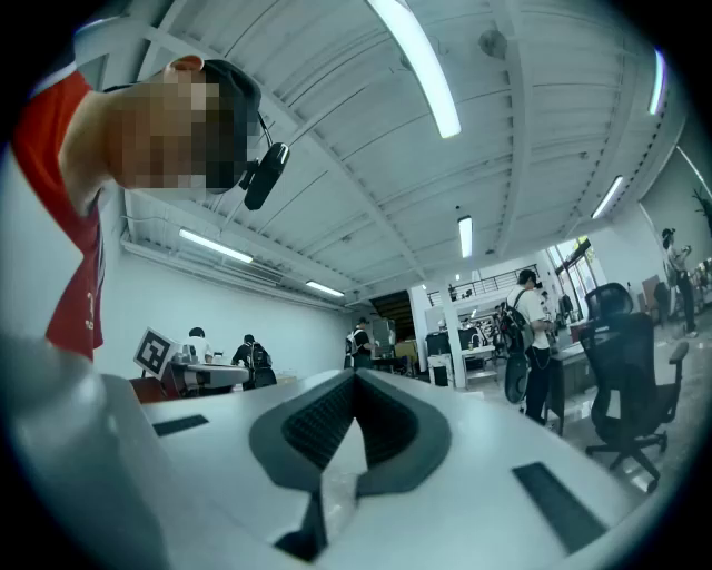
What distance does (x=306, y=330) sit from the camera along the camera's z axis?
475.2 centimetres

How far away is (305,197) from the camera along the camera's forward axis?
1.95 m

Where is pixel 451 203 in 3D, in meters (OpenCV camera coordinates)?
(1.358, -1.227, 2.126)

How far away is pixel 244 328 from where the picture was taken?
330.1 cm

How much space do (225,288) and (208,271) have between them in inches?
25.66

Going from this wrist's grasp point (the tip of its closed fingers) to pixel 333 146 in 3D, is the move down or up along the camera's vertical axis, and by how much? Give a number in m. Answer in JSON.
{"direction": "up", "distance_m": 1.454}

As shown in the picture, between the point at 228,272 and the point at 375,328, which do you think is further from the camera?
the point at 375,328

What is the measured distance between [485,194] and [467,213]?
1.404 feet

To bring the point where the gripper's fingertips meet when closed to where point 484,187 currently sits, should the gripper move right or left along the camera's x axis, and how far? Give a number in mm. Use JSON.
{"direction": "right", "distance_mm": 1759}

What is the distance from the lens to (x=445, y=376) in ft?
9.98

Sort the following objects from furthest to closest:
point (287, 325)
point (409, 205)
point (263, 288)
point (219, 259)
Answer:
point (287, 325) → point (263, 288) → point (219, 259) → point (409, 205)

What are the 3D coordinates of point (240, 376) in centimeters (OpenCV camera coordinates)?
(-21.5, 16.4, 24.9)

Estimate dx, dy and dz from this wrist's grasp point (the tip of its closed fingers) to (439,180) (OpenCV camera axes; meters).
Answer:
(1.036, -1.389, 1.680)

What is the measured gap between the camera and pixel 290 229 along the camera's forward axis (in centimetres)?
248.4

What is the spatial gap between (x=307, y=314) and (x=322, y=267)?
6.539ft

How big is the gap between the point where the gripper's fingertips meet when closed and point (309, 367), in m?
5.09

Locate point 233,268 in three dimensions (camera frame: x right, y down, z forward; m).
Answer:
(-2.450, -0.356, 2.838)

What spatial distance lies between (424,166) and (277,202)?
1.87 m

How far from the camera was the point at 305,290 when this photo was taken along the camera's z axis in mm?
4695

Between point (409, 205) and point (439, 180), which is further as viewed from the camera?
point (409, 205)

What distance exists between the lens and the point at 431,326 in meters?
5.21

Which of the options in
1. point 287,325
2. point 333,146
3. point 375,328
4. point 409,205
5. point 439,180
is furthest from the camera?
point 375,328

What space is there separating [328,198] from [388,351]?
415.2 centimetres

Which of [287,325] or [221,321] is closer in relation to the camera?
[221,321]

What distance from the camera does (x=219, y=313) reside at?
2.94m

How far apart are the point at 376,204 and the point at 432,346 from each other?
12.067 ft

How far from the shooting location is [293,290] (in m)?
4.59
